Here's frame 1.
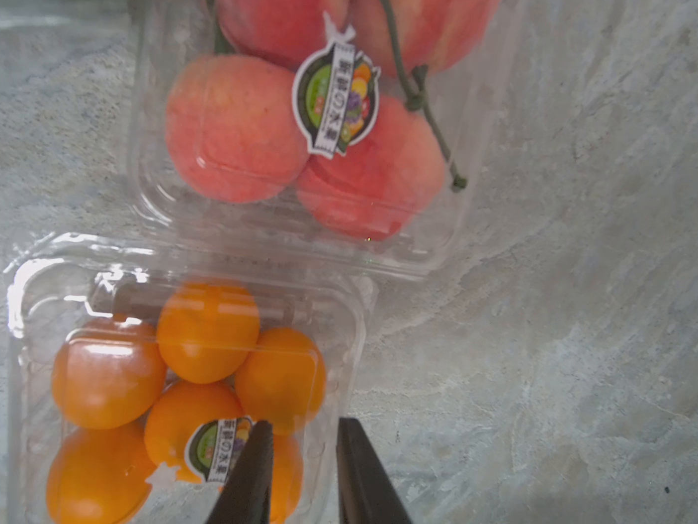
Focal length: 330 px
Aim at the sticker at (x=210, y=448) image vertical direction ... down
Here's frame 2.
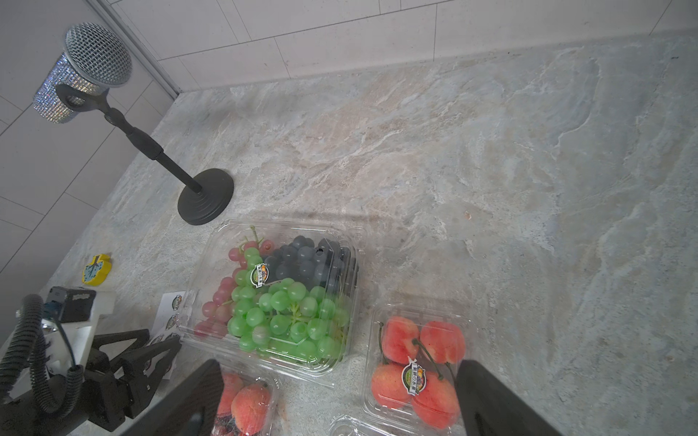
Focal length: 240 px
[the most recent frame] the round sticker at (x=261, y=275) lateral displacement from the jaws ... 85 millimetres left
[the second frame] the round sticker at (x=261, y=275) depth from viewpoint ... 262 millimetres
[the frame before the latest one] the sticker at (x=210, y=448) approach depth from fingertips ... 11 millimetres
